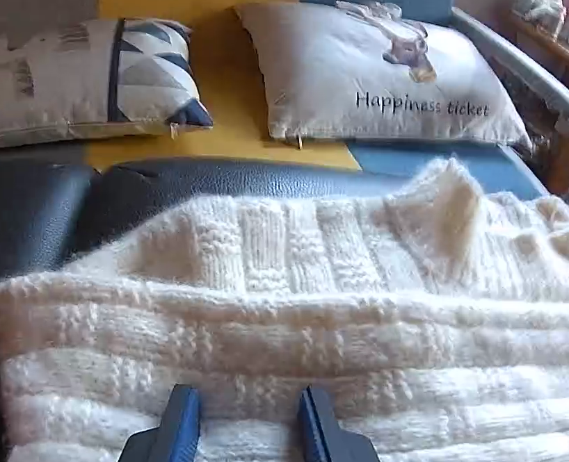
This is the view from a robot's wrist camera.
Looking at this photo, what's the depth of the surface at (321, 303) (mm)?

Depth: 131 millimetres.

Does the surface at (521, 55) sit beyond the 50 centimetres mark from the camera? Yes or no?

Yes

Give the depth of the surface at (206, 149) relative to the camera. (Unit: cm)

It's roughly 57.3 centimetres from the lens.

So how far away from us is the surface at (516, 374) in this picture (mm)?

Approximately 133 millimetres.

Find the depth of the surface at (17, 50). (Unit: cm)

I'd say 50.3 centimetres.

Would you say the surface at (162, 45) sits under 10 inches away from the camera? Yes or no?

No

